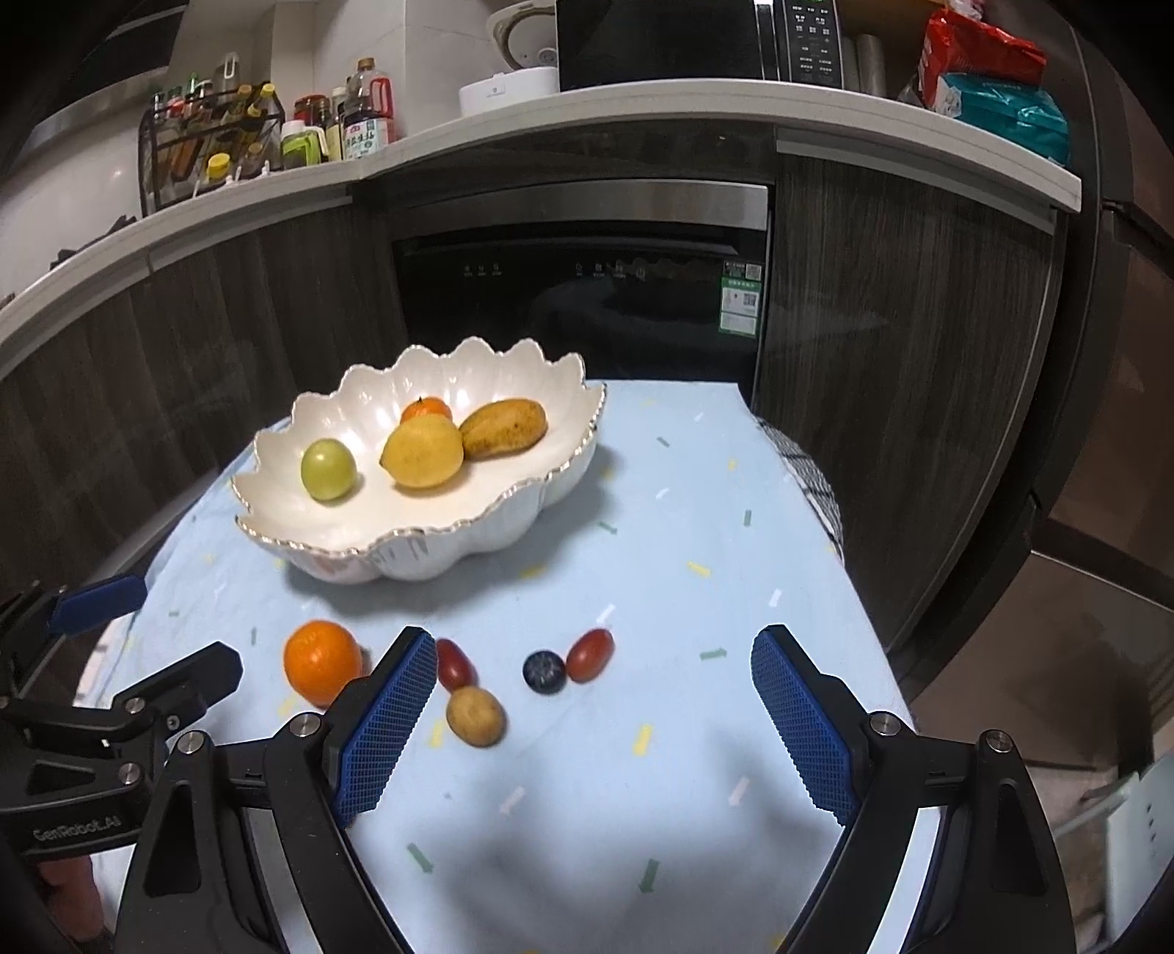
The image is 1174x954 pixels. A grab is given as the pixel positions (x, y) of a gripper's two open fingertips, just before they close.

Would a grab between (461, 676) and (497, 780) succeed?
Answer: No

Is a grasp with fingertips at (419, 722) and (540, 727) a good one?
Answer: Yes

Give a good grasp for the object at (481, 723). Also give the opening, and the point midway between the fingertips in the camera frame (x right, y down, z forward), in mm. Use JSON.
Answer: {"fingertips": [[436, 746], [521, 696]], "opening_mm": 48, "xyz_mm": [-53, 100, 187]}

